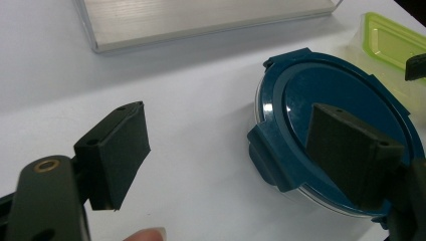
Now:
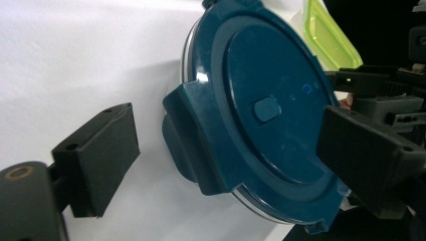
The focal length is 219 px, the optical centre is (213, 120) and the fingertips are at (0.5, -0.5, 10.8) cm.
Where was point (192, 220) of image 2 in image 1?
[282, 220]
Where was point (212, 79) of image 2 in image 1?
[277, 117]
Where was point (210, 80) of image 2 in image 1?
[275, 118]
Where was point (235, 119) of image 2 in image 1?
[296, 141]
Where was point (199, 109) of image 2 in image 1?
[269, 138]
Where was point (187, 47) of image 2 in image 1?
[257, 97]
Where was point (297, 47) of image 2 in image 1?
[349, 73]
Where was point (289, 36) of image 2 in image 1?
[340, 67]
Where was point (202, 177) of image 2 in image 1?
[278, 181]
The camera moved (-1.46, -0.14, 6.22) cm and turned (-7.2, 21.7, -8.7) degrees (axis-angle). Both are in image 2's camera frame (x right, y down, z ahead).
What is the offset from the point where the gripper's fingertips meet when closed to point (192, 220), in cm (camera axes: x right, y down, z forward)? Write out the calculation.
In image 1: (282, 220)
Lens distortion: small
Without the rotation = (282, 220) rotated by (7.2, -21.7, 8.7) degrees = (183, 188)
Parallax in y = 188 - 220 = -32 px
Pixels from centre = 188 - 120 = 68 px
Depth = (focal length × move down - pixels from centre × move ahead) / parallax = (219 × (-0.14) - 68 × 6.22) / (-32) = (-30.66 - 422.96) / (-32) = -453.62 / (-32) = 14.2 cm
Right of the camera = (x - centre x) × depth / focal length = (192 - 213) × 14.2 / 219 = -1.4 cm
Down from the camera = (y - centre y) × depth / focal length = (220 - 120) × 14.2 / 219 = 6.5 cm
Offset = (right, down, depth) - fingertips = (-1.4, 6.5, 14.2) - (0.5, -0.5, 10.8) = (-1.9, 7.0, 3.4) cm
If I closed now, would that point be between the fingertips? no
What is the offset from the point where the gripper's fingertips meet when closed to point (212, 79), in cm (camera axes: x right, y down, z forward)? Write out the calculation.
In image 1: (277, 117)
Lens distortion: small
Without the rotation = (277, 117) rotated by (7.2, -21.7, 8.7) degrees = (194, 93)
Parallax in x = 194 - 212 = -18 px
Pixels from centre = 194 - 213 = -19 px
Depth = (focal length × move right - pixels from centre × move ahead) / parallax = (219 × (-1.46) - (-19) × 6.22) / (-18) = (-319.74 - (-118.18)) / (-18) = -201.56 / (-18) = 11.2 cm
Right of the camera = (x - centre x) × depth / focal length = (212 - 213) × 11.2 / 219 = -0.1 cm
Down from the camera = (y - centre y) × depth / focal length = (79 - 120) × 11.2 / 219 = -2.1 cm
Offset = (right, down, depth) - fingertips = (-0.1, -2.1, 11.2) - (0.5, -0.5, 10.8) = (-0.6, -1.6, 0.4) cm
If I closed now, would that point be between the fingertips? maybe
